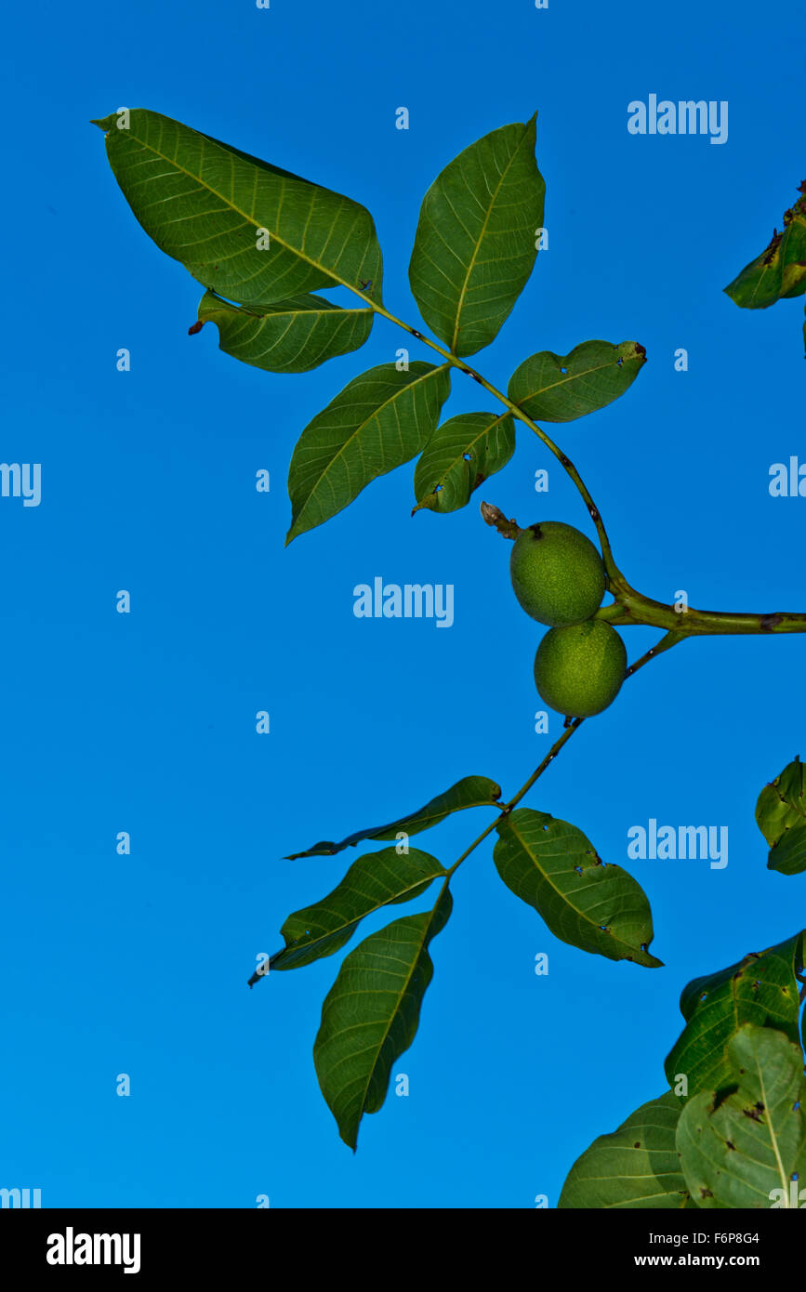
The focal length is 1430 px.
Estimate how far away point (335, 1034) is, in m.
0.65
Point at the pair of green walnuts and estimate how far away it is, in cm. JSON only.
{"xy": [569, 613], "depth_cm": 66.1}
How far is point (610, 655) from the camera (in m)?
0.68
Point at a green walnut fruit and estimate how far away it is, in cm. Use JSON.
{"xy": [557, 573], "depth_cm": 64.9}
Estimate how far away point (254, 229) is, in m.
0.61
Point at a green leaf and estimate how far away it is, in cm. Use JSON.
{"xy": [234, 215], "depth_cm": 60.3}
